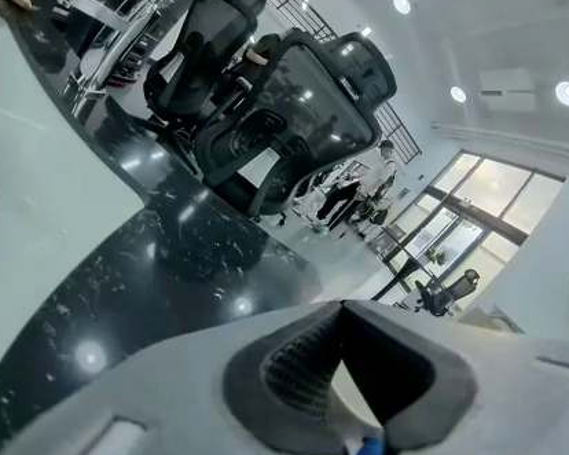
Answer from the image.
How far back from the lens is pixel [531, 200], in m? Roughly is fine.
2.32 m.

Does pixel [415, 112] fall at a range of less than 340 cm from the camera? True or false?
False.

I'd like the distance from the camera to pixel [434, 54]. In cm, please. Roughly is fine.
320 cm.

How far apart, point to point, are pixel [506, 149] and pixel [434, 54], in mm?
3097 mm.

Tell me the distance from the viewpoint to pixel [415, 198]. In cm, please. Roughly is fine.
492 cm.

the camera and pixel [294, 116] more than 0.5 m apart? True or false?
True.

